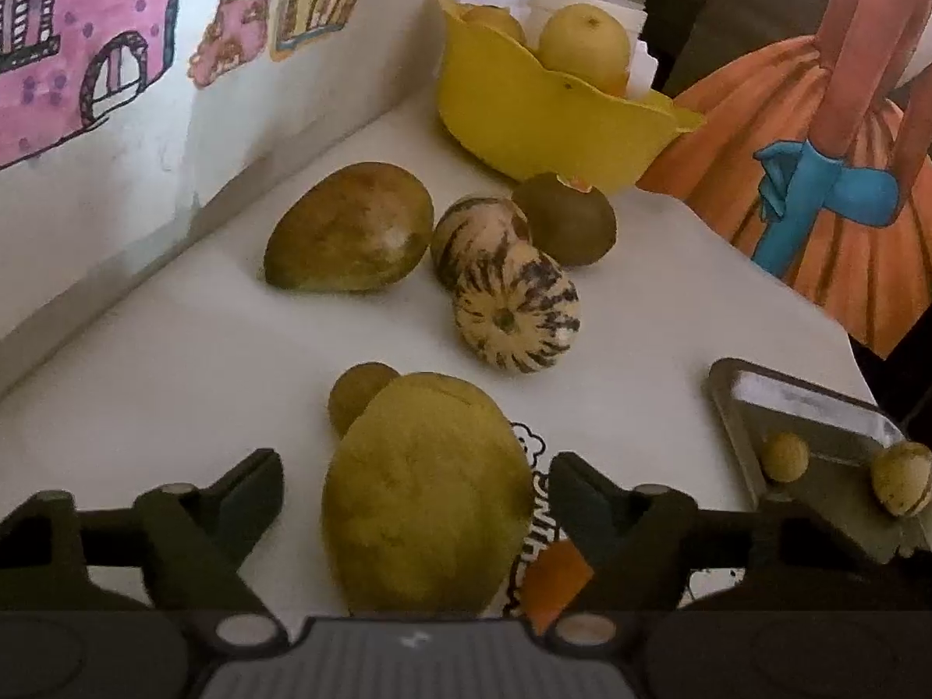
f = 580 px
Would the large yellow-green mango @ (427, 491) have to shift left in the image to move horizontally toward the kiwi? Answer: No
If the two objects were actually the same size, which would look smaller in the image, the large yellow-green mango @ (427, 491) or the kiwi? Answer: The kiwi
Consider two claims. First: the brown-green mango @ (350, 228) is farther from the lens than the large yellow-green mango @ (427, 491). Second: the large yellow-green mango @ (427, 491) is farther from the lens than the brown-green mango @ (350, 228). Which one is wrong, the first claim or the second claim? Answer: The second claim
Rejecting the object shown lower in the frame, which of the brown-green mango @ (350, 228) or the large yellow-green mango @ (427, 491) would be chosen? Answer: The brown-green mango
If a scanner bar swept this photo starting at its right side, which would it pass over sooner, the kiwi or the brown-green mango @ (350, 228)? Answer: The kiwi
